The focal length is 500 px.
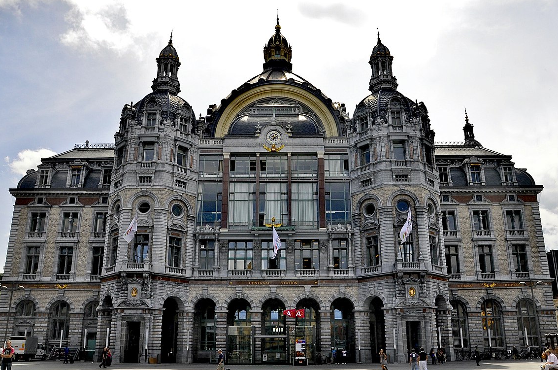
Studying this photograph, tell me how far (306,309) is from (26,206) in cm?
3830

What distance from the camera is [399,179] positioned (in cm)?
5658

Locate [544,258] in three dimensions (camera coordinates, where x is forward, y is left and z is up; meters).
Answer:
(62.37, -33.04, -9.11)

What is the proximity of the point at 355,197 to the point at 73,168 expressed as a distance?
37.3 m

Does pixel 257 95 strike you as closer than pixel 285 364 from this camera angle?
No

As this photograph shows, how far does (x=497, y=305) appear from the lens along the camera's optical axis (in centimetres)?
6164

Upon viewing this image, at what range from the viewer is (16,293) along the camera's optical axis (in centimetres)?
6157

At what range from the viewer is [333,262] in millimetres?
56777

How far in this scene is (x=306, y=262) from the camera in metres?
57.2

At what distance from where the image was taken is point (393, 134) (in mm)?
57969

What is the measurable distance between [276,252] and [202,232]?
9494 mm

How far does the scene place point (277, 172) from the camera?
60.8 meters

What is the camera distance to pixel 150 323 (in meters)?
51.6

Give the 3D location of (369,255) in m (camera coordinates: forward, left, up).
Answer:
(56.17, -10.15, -7.94)

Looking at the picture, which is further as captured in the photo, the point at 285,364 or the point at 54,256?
the point at 54,256

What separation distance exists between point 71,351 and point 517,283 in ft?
178

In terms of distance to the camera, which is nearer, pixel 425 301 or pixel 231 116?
pixel 425 301

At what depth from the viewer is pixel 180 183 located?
191 ft

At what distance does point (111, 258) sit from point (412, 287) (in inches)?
1299

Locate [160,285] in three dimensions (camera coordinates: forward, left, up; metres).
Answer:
(53.39, 12.61, -10.77)

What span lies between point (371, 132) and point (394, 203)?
9.06 m
